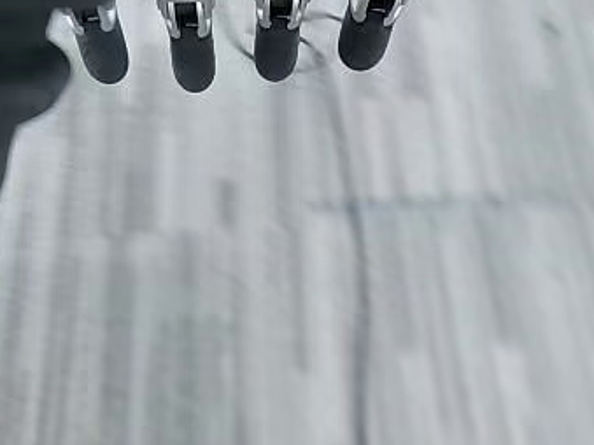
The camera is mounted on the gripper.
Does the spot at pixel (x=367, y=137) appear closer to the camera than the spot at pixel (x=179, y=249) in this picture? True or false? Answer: false
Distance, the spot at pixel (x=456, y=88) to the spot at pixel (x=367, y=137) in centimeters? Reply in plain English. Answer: The actual distance between the spot at pixel (x=456, y=88) and the spot at pixel (x=367, y=137) is close to 14.7 cm.
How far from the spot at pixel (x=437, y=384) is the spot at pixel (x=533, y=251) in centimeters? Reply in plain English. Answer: The spot at pixel (x=437, y=384) lies at a distance from the spot at pixel (x=533, y=251) of about 20.4 cm.
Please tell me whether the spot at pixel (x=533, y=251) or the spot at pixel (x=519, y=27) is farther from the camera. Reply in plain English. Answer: Between the spot at pixel (x=533, y=251) and the spot at pixel (x=519, y=27), the one lying at greater depth is the spot at pixel (x=519, y=27).
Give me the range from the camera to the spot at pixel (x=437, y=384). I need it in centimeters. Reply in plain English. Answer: The spot at pixel (x=437, y=384) is at a depth of 65.8 cm.
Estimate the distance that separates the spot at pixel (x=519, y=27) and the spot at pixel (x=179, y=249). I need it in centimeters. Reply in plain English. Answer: The distance of the spot at pixel (x=519, y=27) from the spot at pixel (x=179, y=249) is about 57.3 cm.
